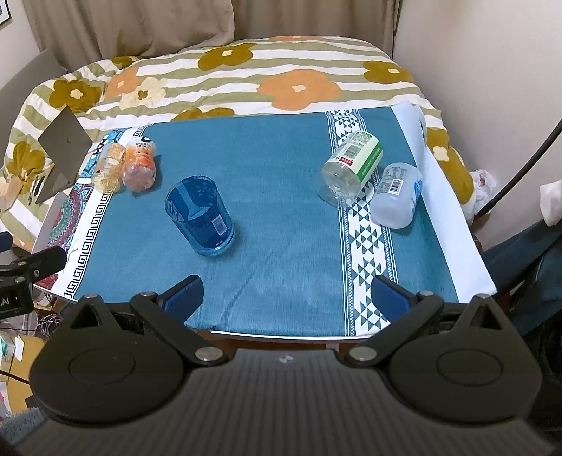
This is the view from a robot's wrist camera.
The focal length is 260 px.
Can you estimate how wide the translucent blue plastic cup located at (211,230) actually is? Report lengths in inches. 2.3
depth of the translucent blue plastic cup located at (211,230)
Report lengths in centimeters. 29.2
